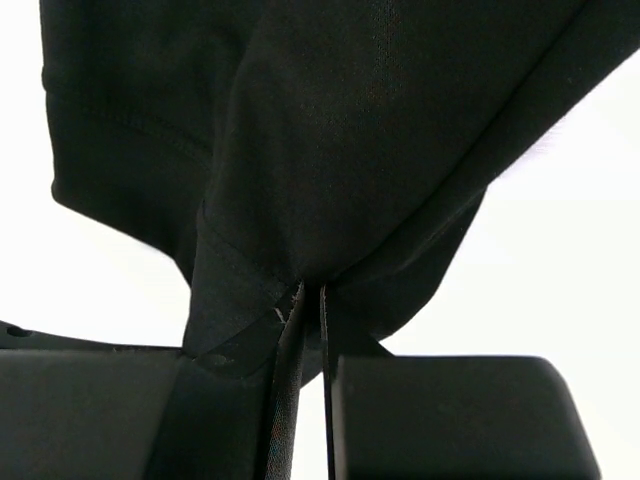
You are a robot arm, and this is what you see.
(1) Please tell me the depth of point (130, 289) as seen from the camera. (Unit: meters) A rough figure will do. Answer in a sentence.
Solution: The camera is separated from point (130, 289) by 0.26 metres.
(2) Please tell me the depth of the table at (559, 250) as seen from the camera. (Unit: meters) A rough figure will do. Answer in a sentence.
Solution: The camera is separated from the table at (559, 250) by 0.17 metres.
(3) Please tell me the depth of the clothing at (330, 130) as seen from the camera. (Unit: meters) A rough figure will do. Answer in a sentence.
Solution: The camera is separated from the clothing at (330, 130) by 0.13 metres.
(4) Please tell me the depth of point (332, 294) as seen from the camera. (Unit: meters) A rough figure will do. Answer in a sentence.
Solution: The camera is separated from point (332, 294) by 0.13 metres.
